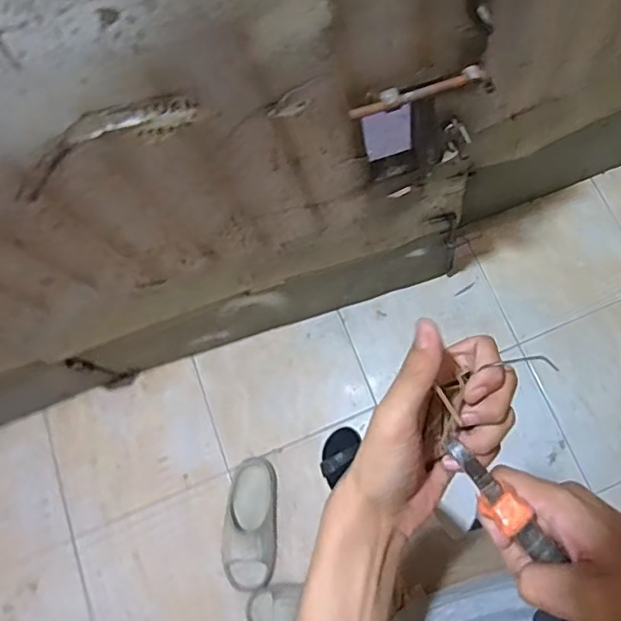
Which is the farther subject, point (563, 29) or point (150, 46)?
point (563, 29)

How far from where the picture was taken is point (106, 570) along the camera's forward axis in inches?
64.61

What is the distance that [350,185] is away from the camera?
993 millimetres

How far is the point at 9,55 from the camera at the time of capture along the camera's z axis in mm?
564

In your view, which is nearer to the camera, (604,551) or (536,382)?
(604,551)

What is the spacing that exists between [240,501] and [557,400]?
0.84m

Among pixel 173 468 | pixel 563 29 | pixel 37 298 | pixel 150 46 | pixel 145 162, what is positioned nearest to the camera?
pixel 150 46

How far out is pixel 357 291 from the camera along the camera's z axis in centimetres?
157.8

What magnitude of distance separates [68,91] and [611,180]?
1500 millimetres

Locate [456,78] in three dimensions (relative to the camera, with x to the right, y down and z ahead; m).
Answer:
(0.193, -0.303, 0.748)

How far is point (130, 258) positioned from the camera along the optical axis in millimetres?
1060

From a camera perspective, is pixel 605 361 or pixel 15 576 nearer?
pixel 605 361

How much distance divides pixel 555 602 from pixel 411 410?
0.401 ft

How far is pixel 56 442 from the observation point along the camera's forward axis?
5.790ft

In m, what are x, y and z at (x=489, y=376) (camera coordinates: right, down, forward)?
(0.111, 0.040, 0.359)

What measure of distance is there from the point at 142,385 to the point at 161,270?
68.3 cm

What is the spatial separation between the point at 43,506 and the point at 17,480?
10.8 cm

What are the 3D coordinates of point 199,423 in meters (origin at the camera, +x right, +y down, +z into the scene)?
(-0.275, 0.294, 1.680)

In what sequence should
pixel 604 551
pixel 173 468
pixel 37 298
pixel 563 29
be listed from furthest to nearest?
pixel 173 468 → pixel 37 298 → pixel 563 29 → pixel 604 551

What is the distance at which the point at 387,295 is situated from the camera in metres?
1.62

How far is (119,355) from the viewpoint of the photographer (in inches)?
62.38

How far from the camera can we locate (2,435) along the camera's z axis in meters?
1.78

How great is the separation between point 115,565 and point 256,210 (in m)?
1.10
